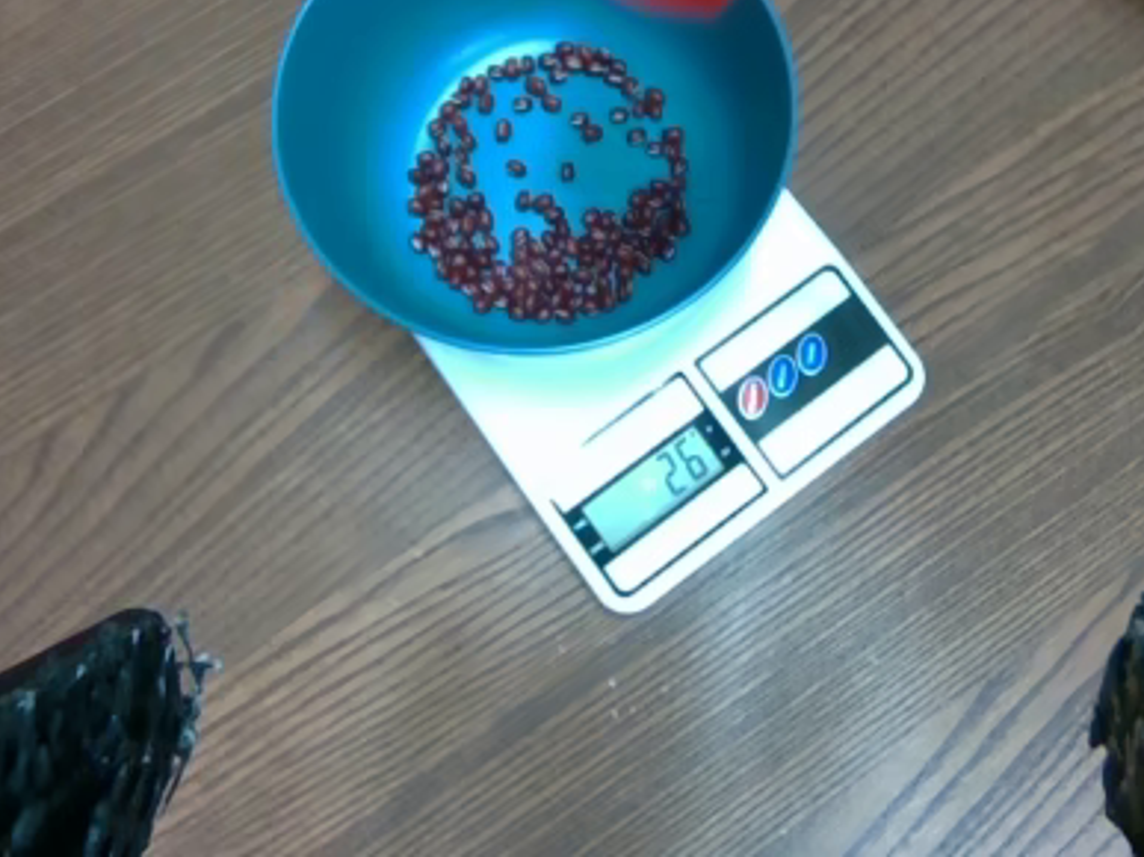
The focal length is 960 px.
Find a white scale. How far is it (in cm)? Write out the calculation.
Location: (666, 429)
Edge pixels: (518, 486), (841, 257)
Apparent size = sqrt((841 - 518)^2 + (486 - 257)^2) = 396 px
Real size ≈ 15.2 cm
Depth = focal length * real size / apparent size = 960 * 15.2 / 396 = 36.8 cm
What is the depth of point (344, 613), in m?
0.361
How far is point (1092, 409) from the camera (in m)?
0.385
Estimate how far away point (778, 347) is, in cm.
36.9
